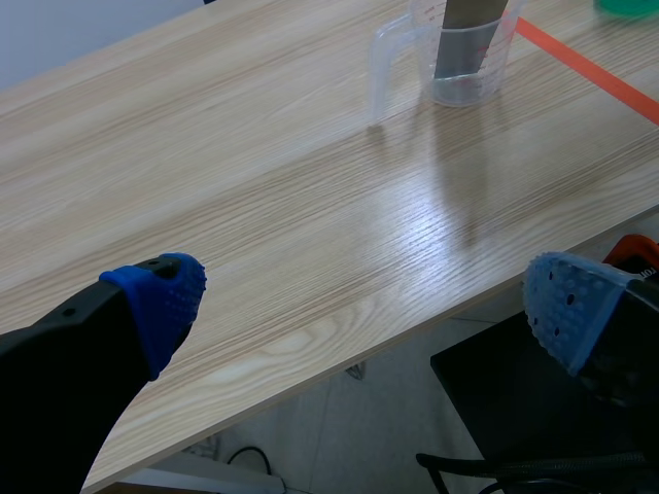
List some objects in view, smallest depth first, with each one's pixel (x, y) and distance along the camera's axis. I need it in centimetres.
clear plastic measuring cup: [462, 46], 31.8 cm
orange tape strip: [591, 72], 37.3 cm

